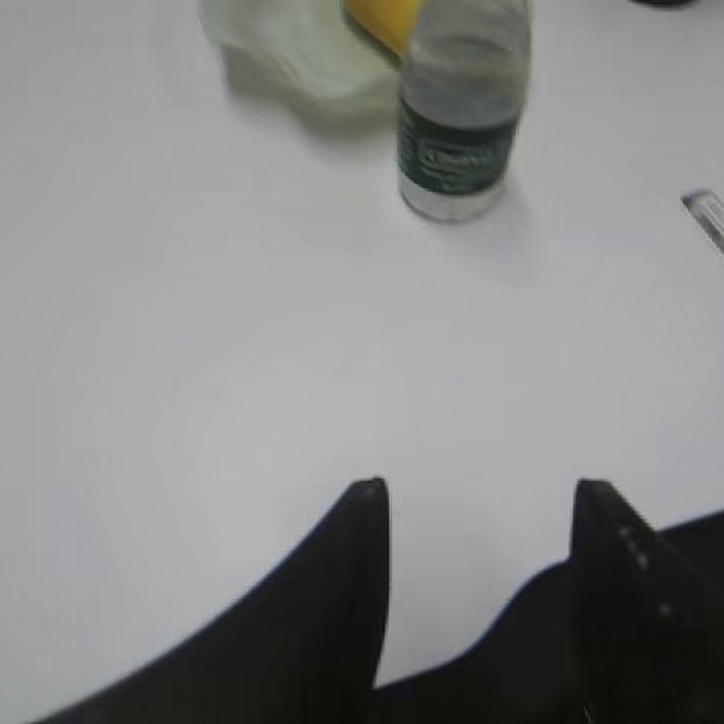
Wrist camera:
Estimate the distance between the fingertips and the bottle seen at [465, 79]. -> 25.8 cm
